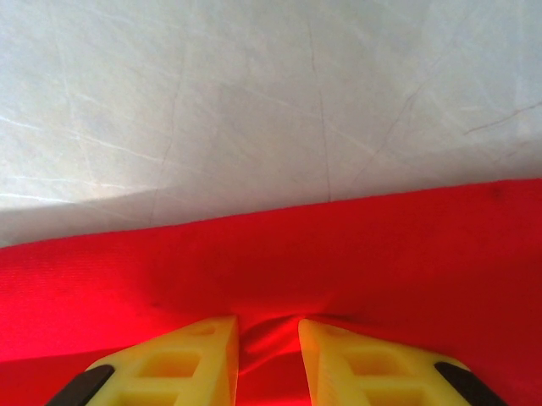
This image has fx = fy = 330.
Right now, the red cloth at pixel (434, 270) is 1.8 inches from the gripper tips.
